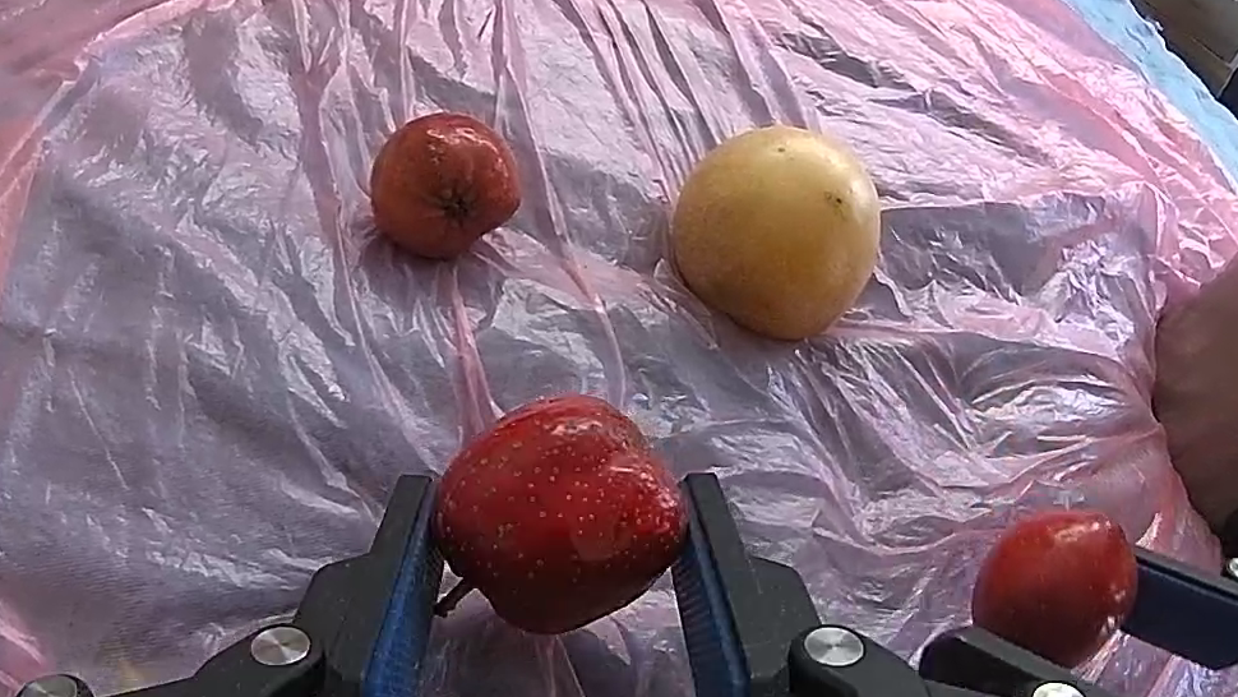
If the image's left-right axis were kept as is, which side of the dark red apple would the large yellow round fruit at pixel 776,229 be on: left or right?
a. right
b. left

a

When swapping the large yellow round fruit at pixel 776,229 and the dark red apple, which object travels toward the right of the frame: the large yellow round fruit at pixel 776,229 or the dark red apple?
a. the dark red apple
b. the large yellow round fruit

a

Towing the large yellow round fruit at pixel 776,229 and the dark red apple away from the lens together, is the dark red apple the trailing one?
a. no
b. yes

b

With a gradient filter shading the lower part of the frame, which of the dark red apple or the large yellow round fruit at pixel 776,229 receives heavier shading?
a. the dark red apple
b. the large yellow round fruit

a

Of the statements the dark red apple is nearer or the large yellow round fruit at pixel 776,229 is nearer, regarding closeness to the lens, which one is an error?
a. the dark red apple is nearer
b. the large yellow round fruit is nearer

b

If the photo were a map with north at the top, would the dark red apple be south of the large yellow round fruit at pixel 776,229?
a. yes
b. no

a

